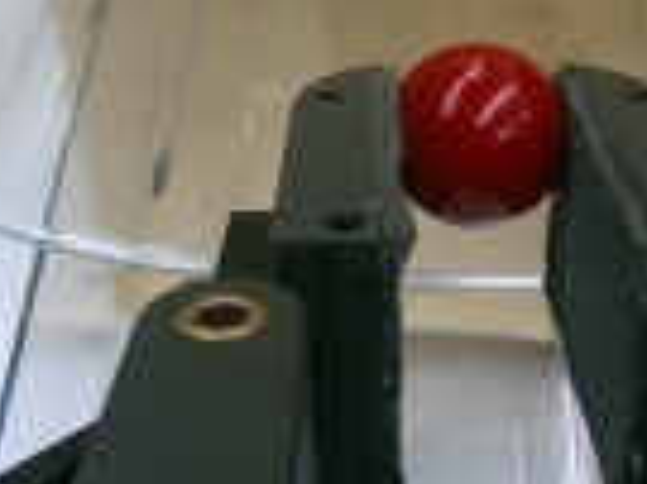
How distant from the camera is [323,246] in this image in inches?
3.08

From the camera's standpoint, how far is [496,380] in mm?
249

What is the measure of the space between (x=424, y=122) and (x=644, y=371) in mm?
38

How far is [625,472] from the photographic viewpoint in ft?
0.290

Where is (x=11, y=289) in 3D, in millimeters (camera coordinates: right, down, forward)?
(-78, 12, 272)

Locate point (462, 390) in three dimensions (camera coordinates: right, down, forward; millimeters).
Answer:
(33, 35, 247)

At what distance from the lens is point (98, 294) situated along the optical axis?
0.271 metres

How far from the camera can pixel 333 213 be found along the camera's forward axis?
0.269ft

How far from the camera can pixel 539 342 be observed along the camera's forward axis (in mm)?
257

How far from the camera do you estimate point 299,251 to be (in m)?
0.079

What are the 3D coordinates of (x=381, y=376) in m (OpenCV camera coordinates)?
(0.005, 0.010, 0.082)

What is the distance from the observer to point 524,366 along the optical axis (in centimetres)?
25.2

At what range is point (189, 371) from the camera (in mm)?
70
